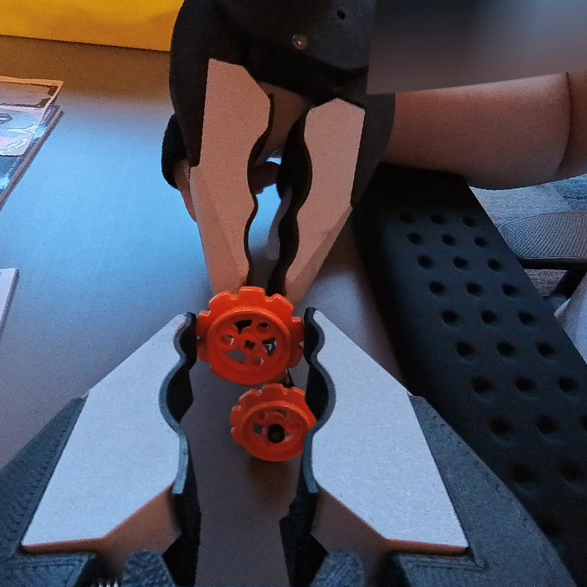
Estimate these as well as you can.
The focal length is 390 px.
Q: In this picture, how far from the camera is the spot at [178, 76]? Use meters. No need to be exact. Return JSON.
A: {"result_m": 0.15}
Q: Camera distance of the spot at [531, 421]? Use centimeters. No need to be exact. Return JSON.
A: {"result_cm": 19}
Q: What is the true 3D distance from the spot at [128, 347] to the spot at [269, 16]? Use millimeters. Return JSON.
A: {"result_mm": 157}
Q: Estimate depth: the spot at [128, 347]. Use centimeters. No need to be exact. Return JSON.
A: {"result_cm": 20}
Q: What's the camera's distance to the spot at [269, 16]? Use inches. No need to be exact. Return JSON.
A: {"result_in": 6}
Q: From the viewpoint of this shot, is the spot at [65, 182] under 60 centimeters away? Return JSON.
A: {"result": true}
